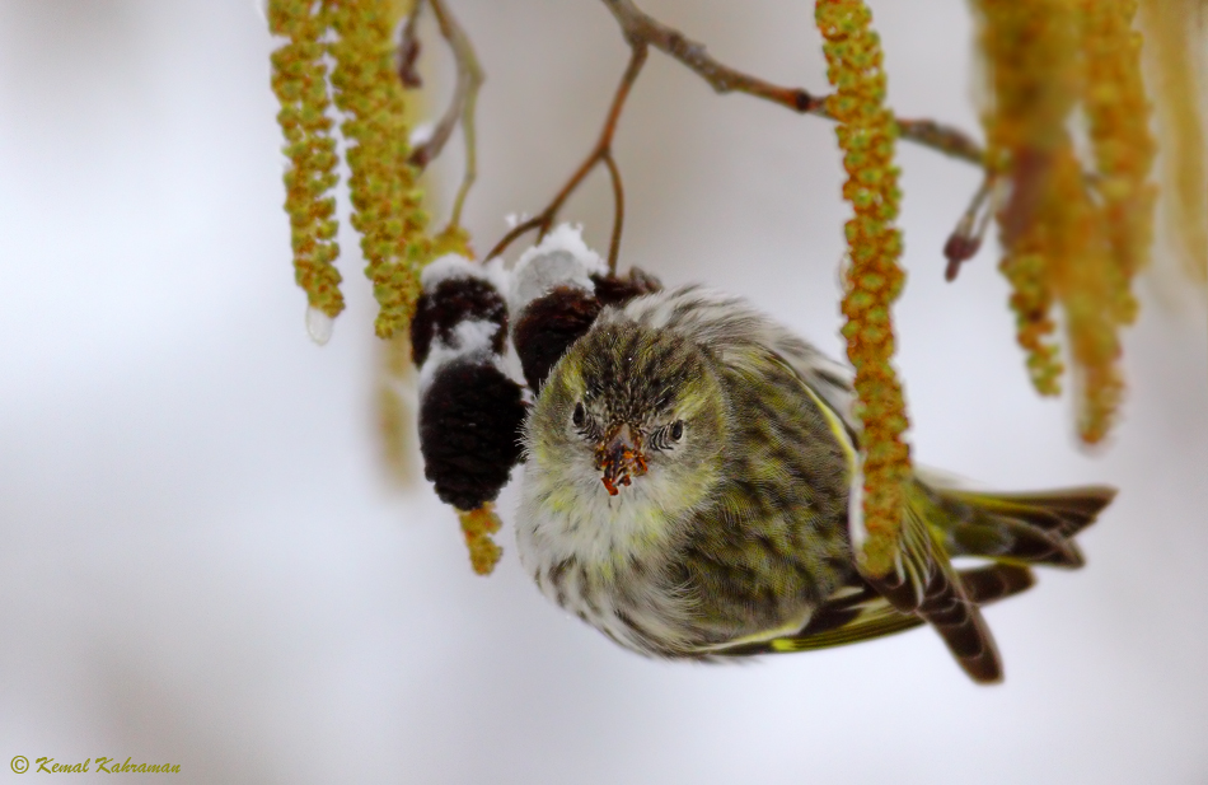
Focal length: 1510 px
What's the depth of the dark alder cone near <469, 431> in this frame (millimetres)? 164
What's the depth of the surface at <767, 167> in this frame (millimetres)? 260
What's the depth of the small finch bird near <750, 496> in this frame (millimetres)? 202
